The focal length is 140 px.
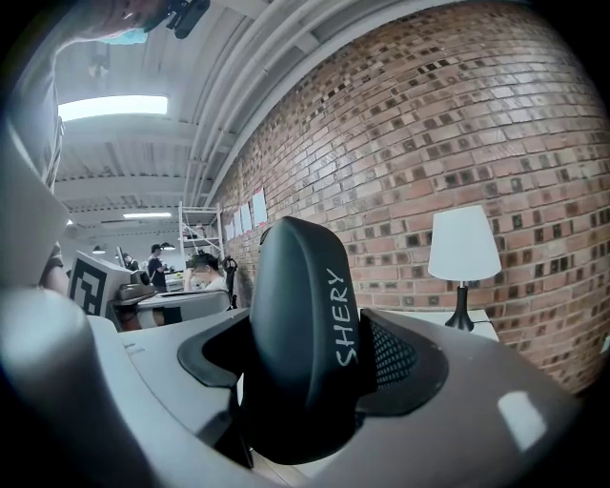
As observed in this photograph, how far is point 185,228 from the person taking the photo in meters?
1.62

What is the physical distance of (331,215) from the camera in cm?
70.2

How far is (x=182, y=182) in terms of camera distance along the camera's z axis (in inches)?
93.04

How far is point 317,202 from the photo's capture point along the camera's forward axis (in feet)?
2.47

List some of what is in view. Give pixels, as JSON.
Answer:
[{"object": "case", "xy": [299, 334]}]

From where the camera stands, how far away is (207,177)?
2436 millimetres

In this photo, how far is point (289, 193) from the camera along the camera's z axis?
90.5 cm

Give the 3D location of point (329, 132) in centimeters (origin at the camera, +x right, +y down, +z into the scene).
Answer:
(12.0, -57.9, 66.0)

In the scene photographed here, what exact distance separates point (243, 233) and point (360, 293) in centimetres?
127.3

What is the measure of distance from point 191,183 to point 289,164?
2.50 metres

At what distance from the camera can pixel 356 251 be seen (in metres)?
0.62

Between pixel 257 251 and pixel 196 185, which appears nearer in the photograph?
pixel 257 251

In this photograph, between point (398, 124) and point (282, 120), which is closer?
point (398, 124)

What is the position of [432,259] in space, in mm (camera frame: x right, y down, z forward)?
(354, 54, 328)

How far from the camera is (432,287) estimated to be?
0.41 metres

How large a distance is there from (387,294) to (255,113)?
76.24 inches

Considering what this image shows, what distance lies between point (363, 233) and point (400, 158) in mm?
341

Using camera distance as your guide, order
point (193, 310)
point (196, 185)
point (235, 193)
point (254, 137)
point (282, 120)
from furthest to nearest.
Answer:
point (196, 185) > point (235, 193) > point (254, 137) > point (282, 120) > point (193, 310)
